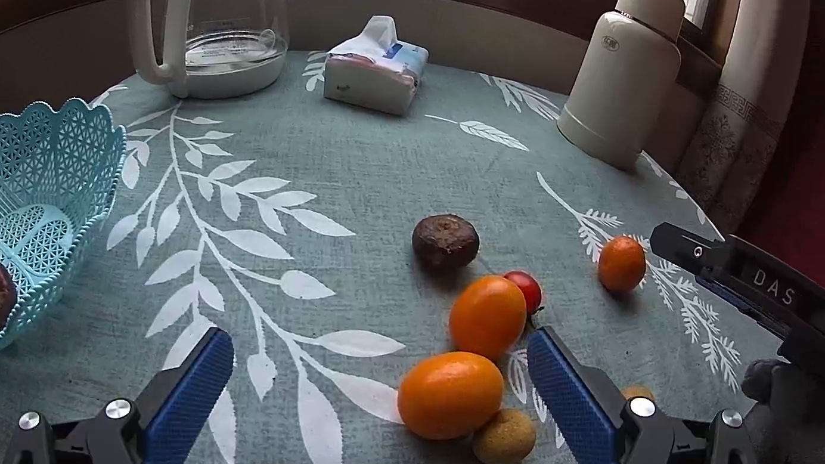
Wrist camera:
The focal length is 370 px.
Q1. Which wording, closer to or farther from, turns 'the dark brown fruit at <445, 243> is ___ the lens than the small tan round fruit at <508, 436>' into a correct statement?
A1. farther from

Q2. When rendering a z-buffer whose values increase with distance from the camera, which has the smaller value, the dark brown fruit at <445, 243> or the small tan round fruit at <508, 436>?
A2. the small tan round fruit

